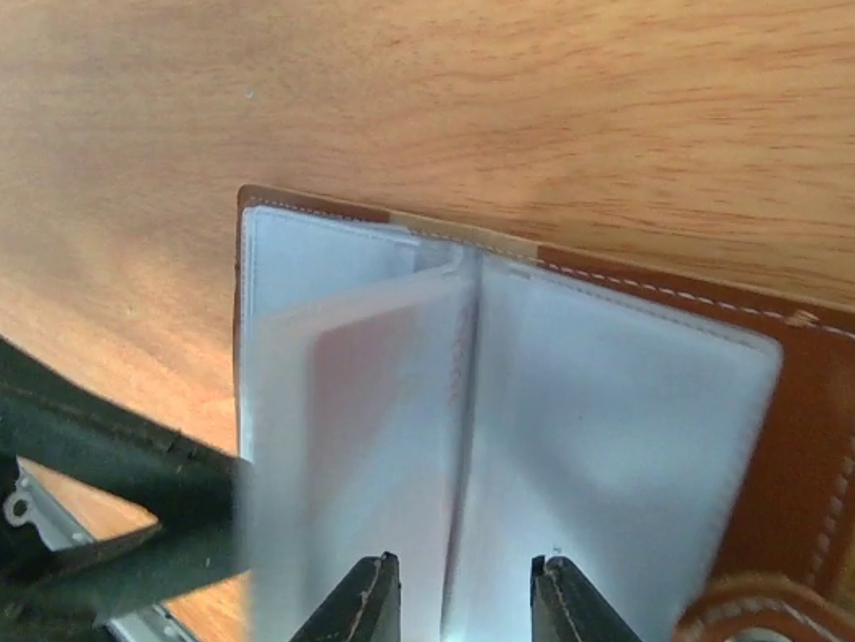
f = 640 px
lateral correction for the card holder at (471, 401) = right: 0.001 meters
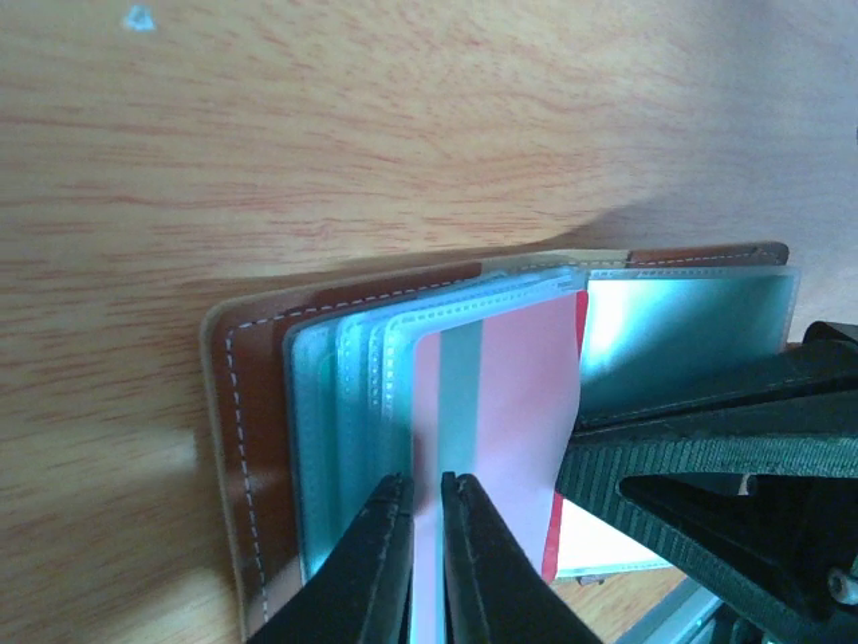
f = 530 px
lateral correction for the brown card holder at (246, 329) = left: 0.028 meters
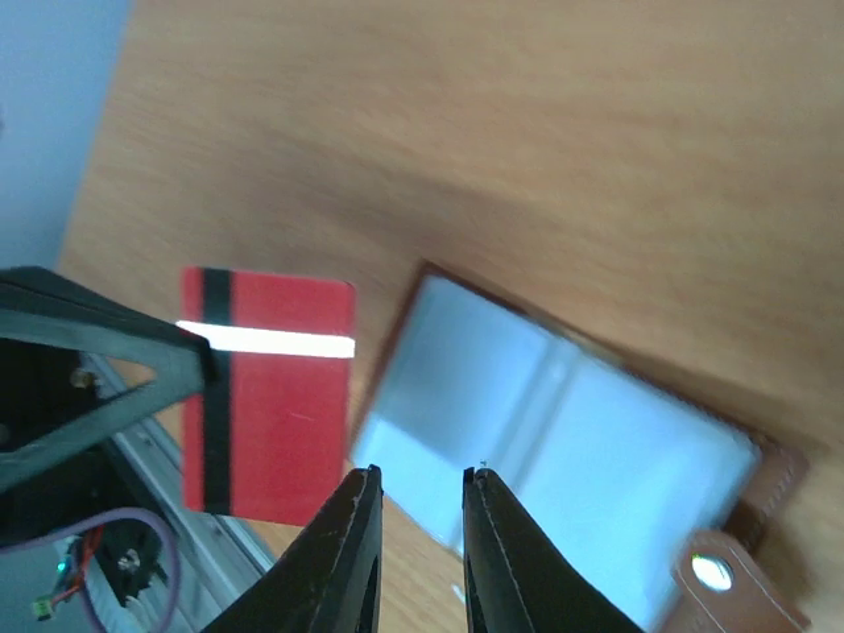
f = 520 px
lateral correction for the card holder at (704, 609) = right: 0.078 meters
